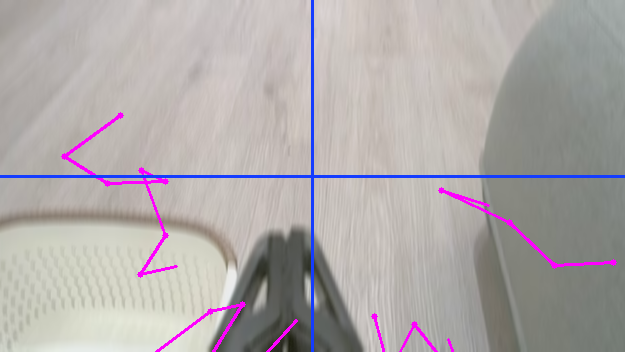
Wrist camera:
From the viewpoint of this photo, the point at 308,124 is 88.1 centimeters away.
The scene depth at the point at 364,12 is 121.9 centimeters.
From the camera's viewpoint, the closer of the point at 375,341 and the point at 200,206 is the point at 375,341.
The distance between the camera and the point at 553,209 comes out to 40.0 centimeters.
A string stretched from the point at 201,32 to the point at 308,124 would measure 45.1 centimeters.
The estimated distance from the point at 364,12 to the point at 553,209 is 92.4 centimeters.
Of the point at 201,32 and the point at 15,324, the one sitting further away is the point at 201,32.
